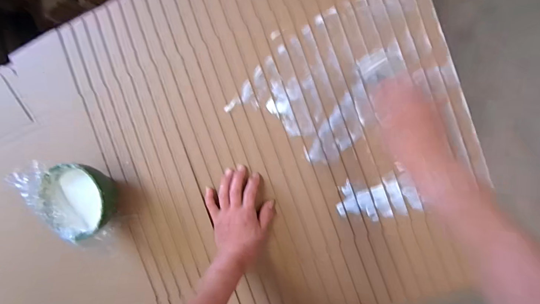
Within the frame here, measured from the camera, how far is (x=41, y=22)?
1.028 m

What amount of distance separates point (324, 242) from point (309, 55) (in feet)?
1.081

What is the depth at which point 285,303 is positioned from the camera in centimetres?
52.1

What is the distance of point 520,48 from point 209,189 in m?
1.289

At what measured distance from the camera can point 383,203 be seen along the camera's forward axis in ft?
1.628

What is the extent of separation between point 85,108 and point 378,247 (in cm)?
60.8

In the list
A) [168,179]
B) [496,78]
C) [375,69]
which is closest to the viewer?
[375,69]

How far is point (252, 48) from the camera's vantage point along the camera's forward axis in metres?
0.506

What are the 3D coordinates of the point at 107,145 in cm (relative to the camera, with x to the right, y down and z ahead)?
(-31.1, -1.2, 54.3)

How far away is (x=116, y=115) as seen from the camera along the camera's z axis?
0.539m

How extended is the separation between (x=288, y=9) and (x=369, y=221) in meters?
0.393

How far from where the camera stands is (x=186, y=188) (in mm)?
525

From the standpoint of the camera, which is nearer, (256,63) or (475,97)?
(256,63)

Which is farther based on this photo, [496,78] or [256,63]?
[496,78]

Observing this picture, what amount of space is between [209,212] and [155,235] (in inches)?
4.87

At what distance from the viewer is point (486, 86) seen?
121.3cm

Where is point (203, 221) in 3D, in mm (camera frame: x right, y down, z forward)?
(-123, 130, 522)

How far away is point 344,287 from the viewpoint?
0.510 m

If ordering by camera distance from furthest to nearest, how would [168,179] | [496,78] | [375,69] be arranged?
[496,78] → [168,179] → [375,69]

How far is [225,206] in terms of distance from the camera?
49.5 centimetres

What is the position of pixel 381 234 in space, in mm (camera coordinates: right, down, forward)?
(197, 146, 502)

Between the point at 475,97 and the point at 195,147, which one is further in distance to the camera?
the point at 475,97

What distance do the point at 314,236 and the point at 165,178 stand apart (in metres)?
0.295
